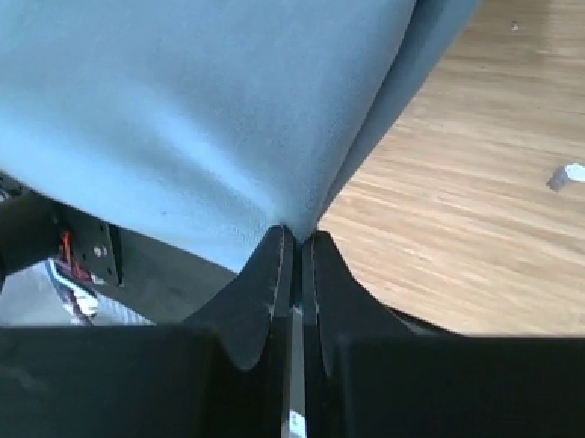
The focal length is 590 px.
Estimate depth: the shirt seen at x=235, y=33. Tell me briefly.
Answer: Depth: 8in.
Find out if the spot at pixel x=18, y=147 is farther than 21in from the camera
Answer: Nope
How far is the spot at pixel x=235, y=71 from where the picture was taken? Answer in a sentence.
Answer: It's about 8in away.
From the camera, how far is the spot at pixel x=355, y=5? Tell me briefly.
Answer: Roughly 7in from the viewpoint.
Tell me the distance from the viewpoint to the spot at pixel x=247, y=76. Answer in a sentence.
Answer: That's 8in.
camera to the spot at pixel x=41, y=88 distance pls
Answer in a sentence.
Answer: The spot at pixel x=41, y=88 sits about 9in away.
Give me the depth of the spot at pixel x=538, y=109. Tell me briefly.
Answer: 9in from the camera.
